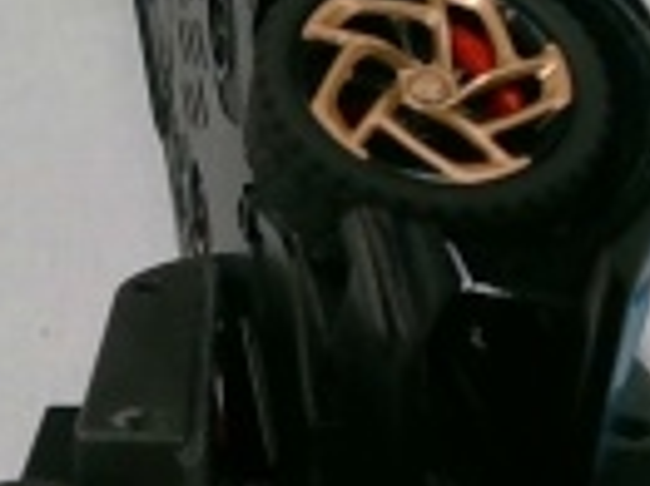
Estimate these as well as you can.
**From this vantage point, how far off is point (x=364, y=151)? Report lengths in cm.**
6.1 centimeters

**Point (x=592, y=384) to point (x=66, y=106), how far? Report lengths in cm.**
10.7 centimeters

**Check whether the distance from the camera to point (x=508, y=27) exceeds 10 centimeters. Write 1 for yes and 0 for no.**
0

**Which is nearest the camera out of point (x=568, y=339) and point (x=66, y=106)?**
Point (x=568, y=339)

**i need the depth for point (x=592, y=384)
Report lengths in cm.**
6.1 centimeters

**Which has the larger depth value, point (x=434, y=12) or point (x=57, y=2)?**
Point (x=57, y=2)

